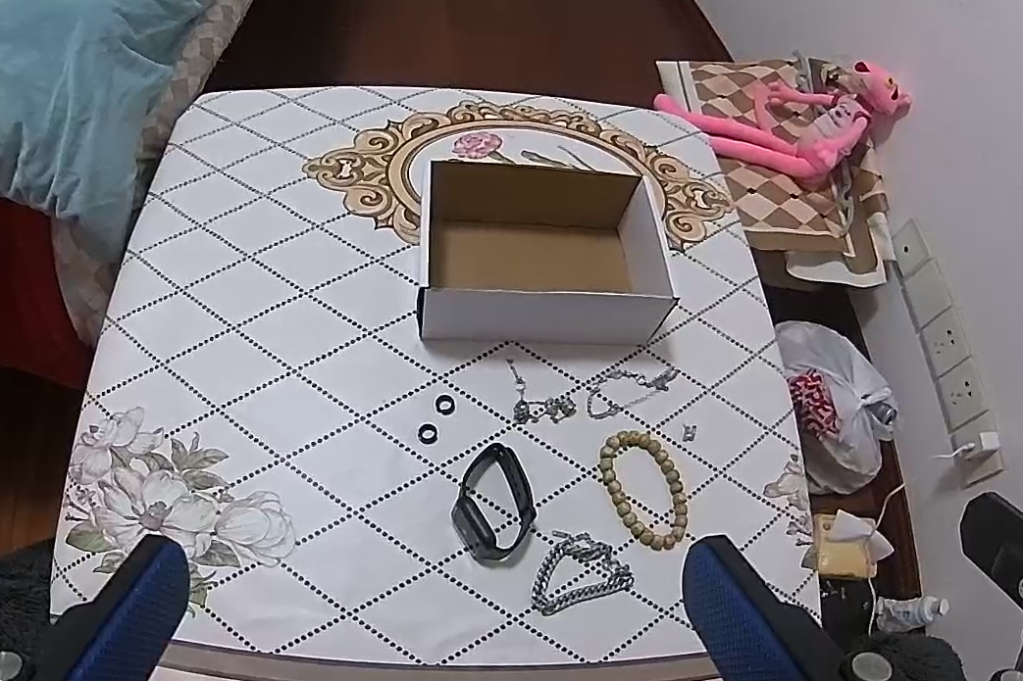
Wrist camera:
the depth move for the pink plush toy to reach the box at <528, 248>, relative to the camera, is closer
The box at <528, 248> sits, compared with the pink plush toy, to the left in the photo.
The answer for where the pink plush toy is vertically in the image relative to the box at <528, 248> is up.
